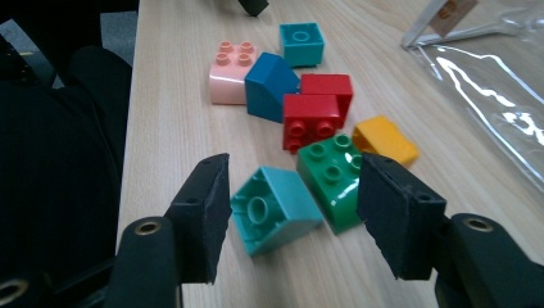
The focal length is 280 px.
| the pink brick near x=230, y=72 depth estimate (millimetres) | 197 |
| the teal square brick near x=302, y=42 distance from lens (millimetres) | 219 |
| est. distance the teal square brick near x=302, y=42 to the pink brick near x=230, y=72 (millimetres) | 64 |
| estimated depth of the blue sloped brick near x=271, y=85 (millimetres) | 179 |
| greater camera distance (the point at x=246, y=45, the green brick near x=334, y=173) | point at x=246, y=45 |
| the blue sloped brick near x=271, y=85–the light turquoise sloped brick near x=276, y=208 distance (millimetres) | 84 |
